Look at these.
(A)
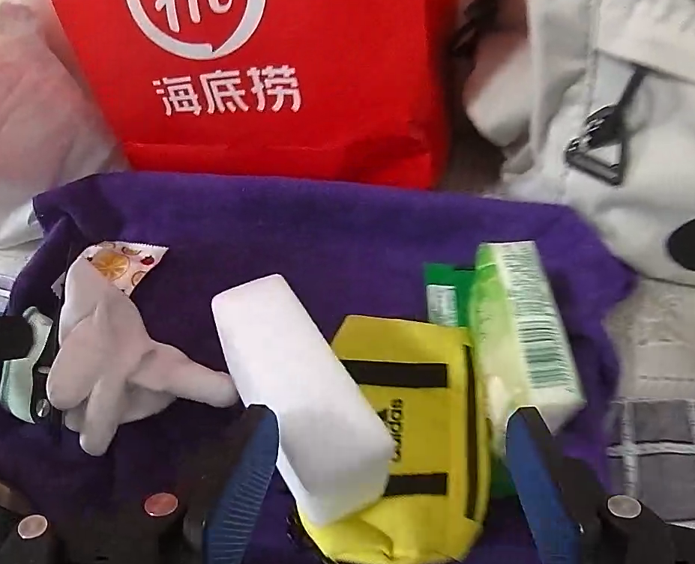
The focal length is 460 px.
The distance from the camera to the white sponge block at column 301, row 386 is 139mm.
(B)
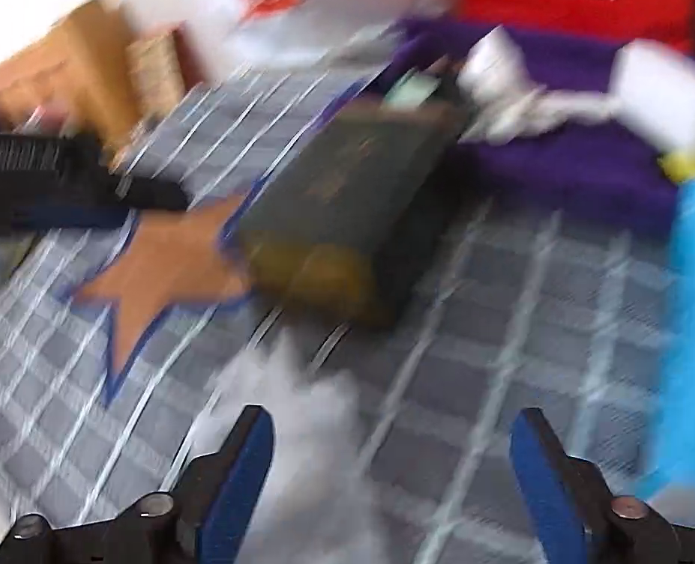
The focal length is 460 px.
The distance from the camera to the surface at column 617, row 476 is 157mm.
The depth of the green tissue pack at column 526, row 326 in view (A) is 155mm.
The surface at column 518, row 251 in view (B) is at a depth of 245mm.
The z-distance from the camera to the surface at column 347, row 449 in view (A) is 126mm.
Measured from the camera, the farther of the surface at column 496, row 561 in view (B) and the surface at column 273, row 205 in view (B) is the surface at column 273, row 205 in view (B).
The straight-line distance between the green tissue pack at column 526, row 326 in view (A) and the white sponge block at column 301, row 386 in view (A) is 81mm.
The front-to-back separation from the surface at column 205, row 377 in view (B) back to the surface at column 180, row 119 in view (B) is 210mm.
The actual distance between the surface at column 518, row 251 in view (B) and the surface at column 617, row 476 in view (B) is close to 134mm.
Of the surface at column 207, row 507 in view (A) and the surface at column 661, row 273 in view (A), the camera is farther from the surface at column 661, row 273 in view (A).
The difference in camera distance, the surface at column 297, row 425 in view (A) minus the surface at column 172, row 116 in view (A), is -128mm.
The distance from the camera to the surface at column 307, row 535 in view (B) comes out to 177mm.
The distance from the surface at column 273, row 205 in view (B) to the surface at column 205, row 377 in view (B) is 100mm.
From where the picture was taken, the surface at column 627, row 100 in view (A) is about 177mm away.
